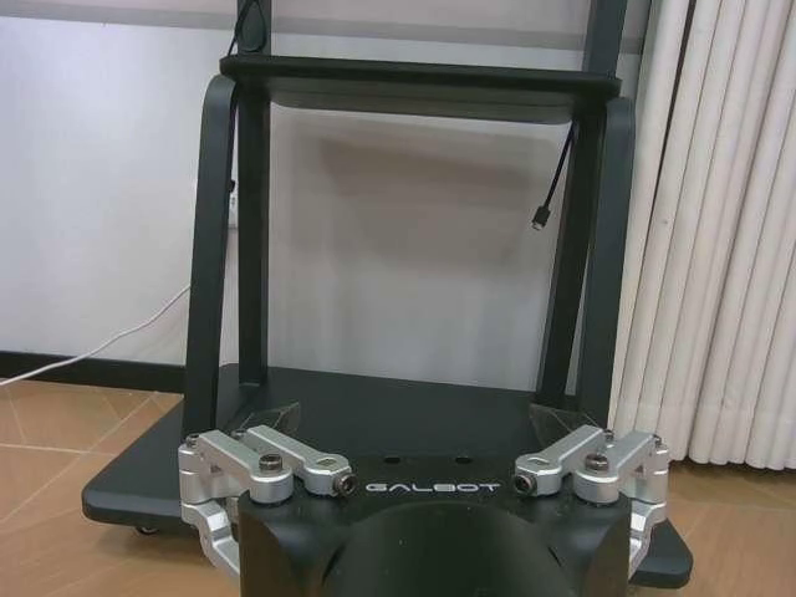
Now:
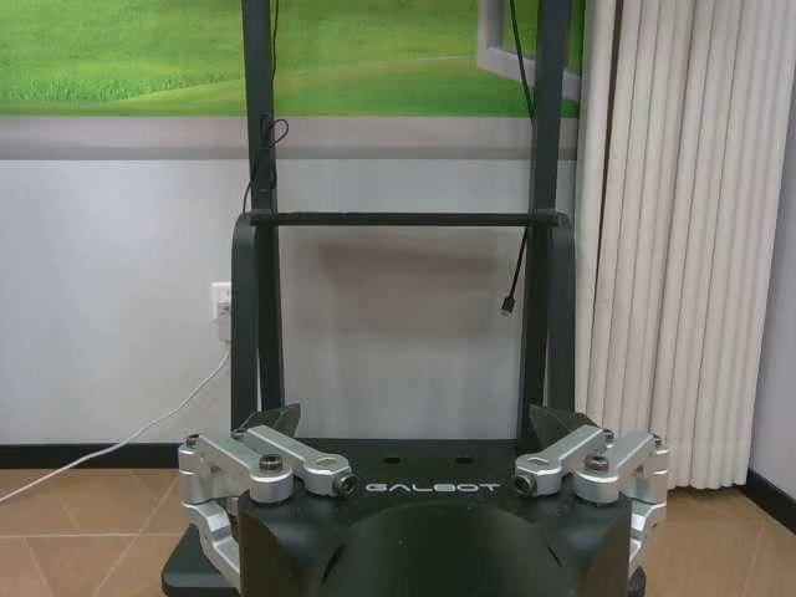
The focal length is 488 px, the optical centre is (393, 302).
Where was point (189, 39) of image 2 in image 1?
out of view
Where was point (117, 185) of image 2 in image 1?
[90, 53]
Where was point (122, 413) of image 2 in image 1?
[91, 324]
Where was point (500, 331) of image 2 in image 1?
[529, 255]
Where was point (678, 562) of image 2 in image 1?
[729, 548]
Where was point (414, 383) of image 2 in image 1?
[421, 316]
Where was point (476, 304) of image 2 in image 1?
[502, 225]
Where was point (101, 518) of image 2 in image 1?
[51, 431]
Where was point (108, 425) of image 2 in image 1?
[72, 335]
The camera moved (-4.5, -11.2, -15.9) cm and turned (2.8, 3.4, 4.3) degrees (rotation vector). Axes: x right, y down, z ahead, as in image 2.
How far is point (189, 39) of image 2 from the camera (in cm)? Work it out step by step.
In image 1: out of view, so can't triangulate
Depth by eye: about 93.6 cm
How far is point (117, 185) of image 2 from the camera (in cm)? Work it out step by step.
In image 1: (90, 53)
Lens distortion: small
Without the rotation = (90, 53) rotated by (-2.8, -3.4, -4.3) degrees = (38, 98)
Disparity in y = 98 - 185 = -87 px
Pixels from centre = 98 - 302 = -204 px
Depth = (focal length * move down - pixels from centre * move ahead) / disparity = (488 * (-11.2) - (-204) * (-15.9)) / (-87) = (-5465.6 - 3243.6) / (-87) = -8709.2 / (-87) = 100.1 cm
